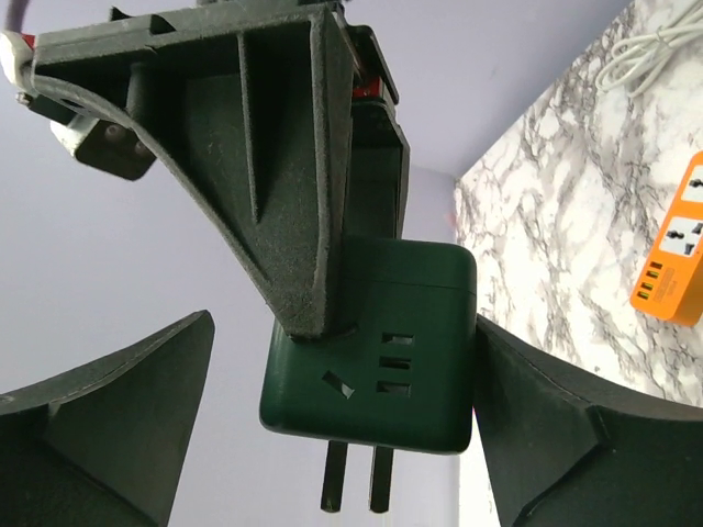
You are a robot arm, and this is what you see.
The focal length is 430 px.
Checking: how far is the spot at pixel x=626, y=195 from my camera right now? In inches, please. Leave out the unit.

19.7

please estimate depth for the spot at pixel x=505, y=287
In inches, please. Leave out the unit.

26.9

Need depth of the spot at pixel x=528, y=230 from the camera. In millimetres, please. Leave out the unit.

661

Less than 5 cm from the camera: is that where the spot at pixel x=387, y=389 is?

Nope.

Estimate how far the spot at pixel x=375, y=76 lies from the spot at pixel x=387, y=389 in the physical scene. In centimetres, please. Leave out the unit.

10.8

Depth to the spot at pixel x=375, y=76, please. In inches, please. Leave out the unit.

6.0

